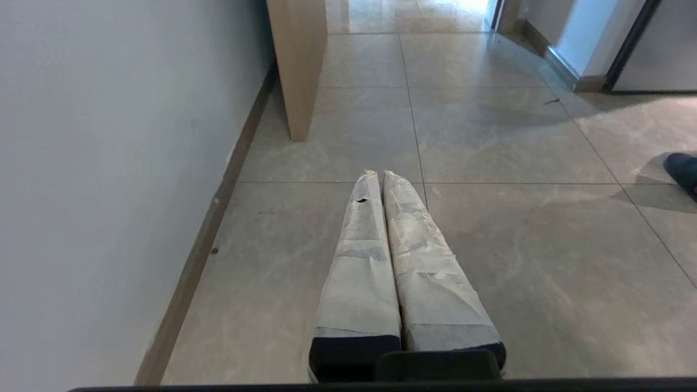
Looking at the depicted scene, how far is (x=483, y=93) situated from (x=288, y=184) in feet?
3.095

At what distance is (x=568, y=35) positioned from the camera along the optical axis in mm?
1544

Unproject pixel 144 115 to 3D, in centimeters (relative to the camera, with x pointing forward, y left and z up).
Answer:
(67.7, 38.9, 16.7)

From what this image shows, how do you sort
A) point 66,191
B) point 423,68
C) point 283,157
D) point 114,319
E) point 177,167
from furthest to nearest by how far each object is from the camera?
point 423,68 > point 283,157 > point 177,167 > point 114,319 > point 66,191

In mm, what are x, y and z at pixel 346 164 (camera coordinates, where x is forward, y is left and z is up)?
(1200, 8, 128)

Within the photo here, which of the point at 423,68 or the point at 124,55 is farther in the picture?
the point at 423,68

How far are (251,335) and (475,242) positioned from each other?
0.608 m

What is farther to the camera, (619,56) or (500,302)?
(619,56)

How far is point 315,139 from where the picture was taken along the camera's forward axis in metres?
1.300

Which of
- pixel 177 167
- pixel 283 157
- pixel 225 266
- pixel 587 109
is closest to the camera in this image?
pixel 177 167

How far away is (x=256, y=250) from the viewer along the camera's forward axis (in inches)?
37.45

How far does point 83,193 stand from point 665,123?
1.790m

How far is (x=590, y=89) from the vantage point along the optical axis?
1490 millimetres

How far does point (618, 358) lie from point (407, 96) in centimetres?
113.1

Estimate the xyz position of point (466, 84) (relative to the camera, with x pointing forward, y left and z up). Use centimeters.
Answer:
(156.9, -52.0, 52.2)

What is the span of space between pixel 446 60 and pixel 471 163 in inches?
31.18

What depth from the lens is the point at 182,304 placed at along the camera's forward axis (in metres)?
0.809

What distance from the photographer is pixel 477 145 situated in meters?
1.260

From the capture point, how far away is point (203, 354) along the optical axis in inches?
29.85

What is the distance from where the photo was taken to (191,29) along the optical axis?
0.860 metres

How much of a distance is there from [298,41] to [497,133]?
0.770 meters

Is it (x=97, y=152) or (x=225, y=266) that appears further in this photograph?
(x=225, y=266)

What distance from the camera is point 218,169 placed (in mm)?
1030
